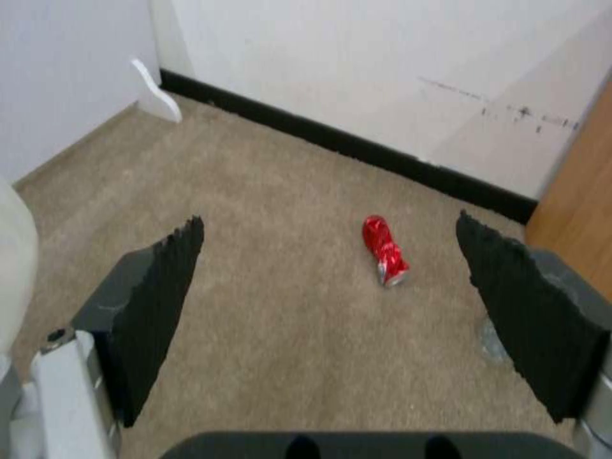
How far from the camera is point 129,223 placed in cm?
64.0

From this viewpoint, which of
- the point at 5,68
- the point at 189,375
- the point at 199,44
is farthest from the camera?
the point at 199,44

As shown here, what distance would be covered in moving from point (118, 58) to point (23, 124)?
24.8 cm

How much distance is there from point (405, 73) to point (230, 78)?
45.4 centimetres

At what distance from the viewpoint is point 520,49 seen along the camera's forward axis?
584 mm

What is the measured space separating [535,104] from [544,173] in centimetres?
12.5

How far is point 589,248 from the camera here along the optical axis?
53.9cm

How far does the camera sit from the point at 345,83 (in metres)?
0.730

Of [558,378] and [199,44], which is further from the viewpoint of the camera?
[199,44]

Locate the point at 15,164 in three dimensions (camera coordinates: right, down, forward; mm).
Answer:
(-593, -98, 625)

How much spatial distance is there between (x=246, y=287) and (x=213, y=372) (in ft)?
0.433

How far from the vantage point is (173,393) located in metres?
0.456

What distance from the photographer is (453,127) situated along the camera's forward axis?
0.689m

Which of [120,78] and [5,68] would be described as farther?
[120,78]

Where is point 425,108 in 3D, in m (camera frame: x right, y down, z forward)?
(0.265, -0.204, 0.692)

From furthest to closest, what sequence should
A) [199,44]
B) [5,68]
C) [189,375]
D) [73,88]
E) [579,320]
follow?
[199,44] → [73,88] → [5,68] → [189,375] → [579,320]

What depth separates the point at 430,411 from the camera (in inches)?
18.95

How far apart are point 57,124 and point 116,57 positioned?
0.190 meters

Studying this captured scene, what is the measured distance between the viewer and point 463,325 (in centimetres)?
57.9

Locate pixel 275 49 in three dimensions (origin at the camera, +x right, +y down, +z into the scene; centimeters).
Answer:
(-7.8, -33.0, 75.5)

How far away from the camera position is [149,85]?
2.761 ft

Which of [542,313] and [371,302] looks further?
[371,302]

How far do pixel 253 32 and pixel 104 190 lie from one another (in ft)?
1.453
